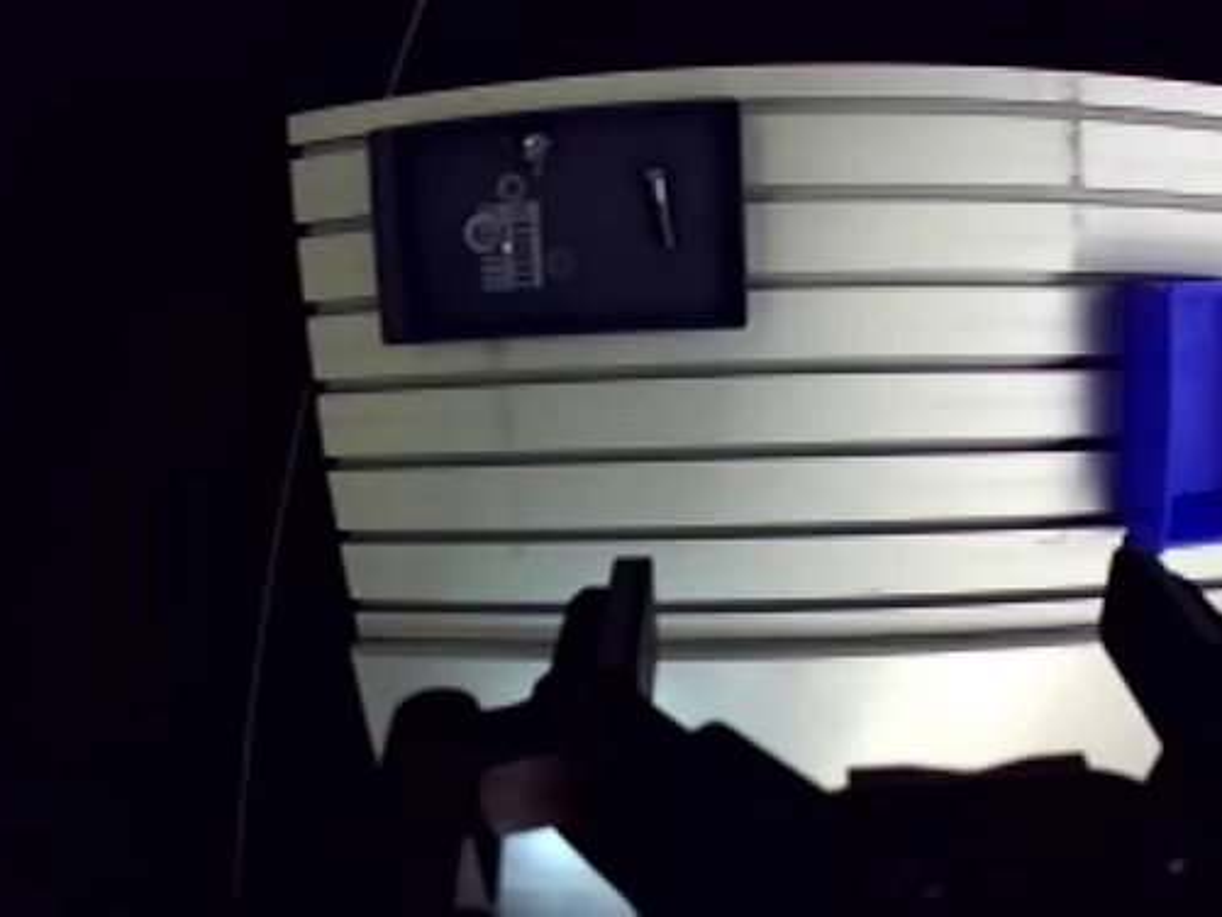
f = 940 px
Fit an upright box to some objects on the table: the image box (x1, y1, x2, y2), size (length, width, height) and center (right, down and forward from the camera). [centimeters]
- black tray: [368, 100, 746, 344], [20.5, 12.7, 3.0], [-3.2, -13.2, 51.2] cm

